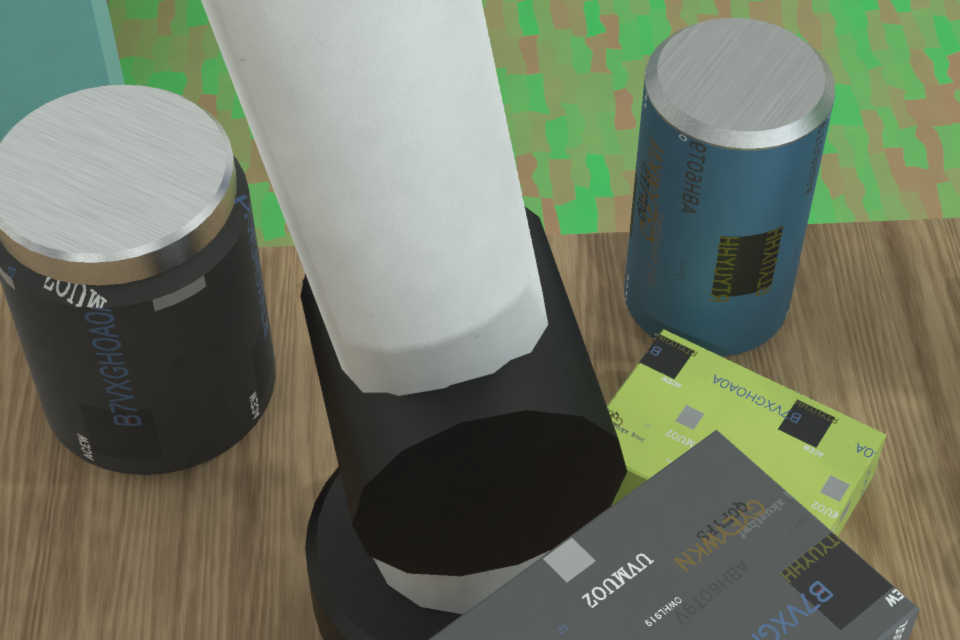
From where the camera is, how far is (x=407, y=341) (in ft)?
1.460

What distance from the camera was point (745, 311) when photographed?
2.110 feet

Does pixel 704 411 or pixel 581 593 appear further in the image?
pixel 704 411

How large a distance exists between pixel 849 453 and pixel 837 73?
1625mm

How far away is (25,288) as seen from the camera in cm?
55.8

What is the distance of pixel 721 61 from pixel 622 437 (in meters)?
0.137

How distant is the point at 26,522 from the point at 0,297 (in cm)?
11.0

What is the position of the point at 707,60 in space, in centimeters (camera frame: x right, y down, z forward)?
(7.9, -9.0, 59.7)

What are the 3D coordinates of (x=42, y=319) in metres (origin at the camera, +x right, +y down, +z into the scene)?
(-0.145, 0.000, 0.566)

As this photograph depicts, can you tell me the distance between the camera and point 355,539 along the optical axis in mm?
575

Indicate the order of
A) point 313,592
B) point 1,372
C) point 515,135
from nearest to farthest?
point 313,592 < point 1,372 < point 515,135

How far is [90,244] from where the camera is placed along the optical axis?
54.3 cm

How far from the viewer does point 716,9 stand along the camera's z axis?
223.6cm

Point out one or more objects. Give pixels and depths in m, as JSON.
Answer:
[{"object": "can", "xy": [725, 181], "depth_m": 0.588}]

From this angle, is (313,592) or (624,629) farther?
(313,592)

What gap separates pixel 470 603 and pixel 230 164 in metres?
0.164

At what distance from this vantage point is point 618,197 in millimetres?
2022

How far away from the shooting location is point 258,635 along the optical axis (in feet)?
1.940
